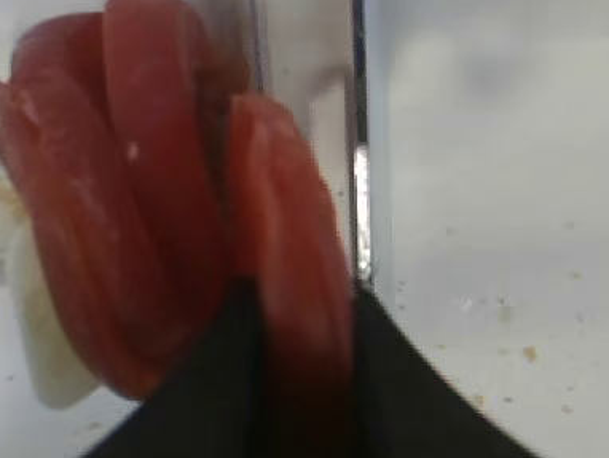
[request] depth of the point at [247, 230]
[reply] 120 millimetres.
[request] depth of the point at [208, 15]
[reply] 179 millimetres.
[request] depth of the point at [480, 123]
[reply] 191 millimetres.
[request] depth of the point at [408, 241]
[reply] 203 millimetres.
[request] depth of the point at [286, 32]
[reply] 181 millimetres.
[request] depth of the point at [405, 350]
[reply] 95 millimetres.
